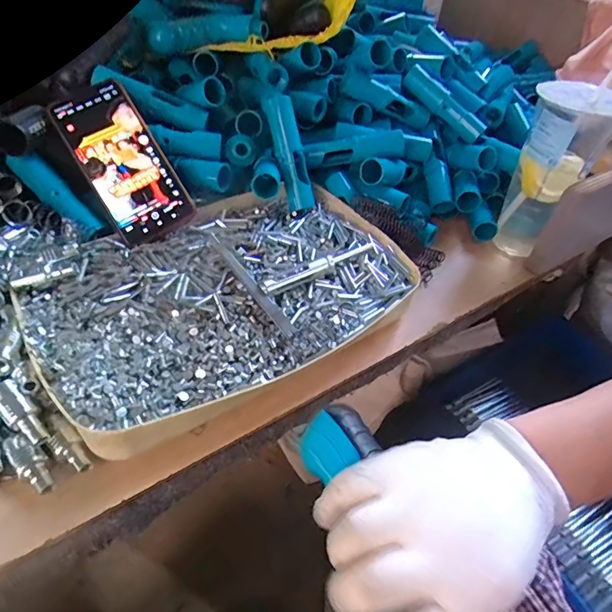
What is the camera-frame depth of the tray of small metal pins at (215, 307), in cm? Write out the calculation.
Edge pixels: (38, 381), (379, 230)
Physical size across the view ≈ 35.4 cm
Size in pixels = √((379 - 38)² + (381 - 230)²) = 373 px
Focal length ≈ 450 px
Distance from the camera = focal length · physical size / size in pixels = 450 · 35.4 / 373 = 42.7 cm
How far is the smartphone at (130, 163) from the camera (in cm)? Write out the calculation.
Edge pixels: (78, 90), (165, 233)
Physical size across the view ≈ 16.6 cm
Size in pixels = √((165 - 78)² + (233 - 90)²) = 167 px
Distance from the camera = focal length · physical size / size in pixels = 450 · 16.6 / 167 = 44.7 cm
